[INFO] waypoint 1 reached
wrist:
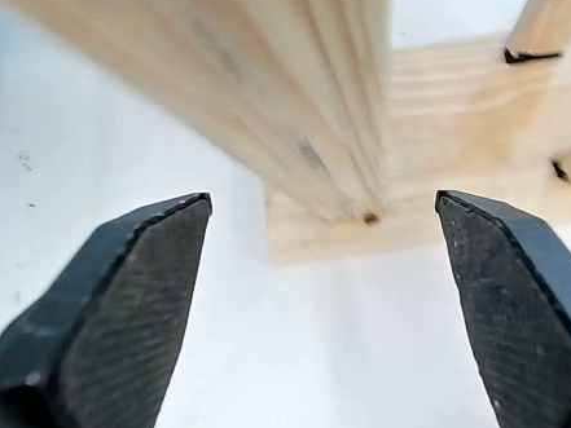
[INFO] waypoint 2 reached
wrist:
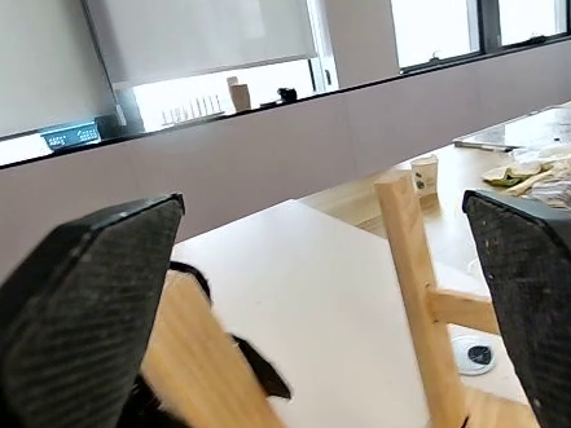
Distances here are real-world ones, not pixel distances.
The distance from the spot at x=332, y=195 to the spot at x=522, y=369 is 97.2 cm.
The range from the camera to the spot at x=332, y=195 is 104.2 cm.
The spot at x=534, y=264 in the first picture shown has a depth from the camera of 6.0 cm.
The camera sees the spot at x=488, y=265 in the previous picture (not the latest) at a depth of 7.3 cm.
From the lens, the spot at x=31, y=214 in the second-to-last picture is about 28.6 cm away.
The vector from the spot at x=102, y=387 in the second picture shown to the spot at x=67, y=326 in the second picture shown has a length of 1.6 cm.
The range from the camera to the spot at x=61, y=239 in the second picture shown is 7.0 cm.
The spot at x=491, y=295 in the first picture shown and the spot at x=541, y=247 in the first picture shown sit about 1.4 cm from each other.
